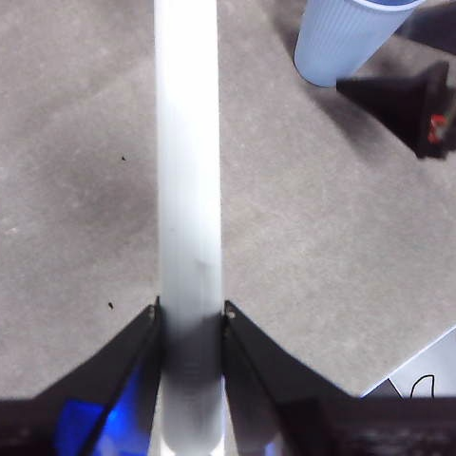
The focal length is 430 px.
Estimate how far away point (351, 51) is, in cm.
34.3
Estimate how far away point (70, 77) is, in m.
0.380
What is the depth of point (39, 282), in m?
0.324
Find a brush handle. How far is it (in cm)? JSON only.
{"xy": [187, 171], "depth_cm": 11.6}
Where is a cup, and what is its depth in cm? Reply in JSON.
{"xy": [346, 43], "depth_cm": 33.4}
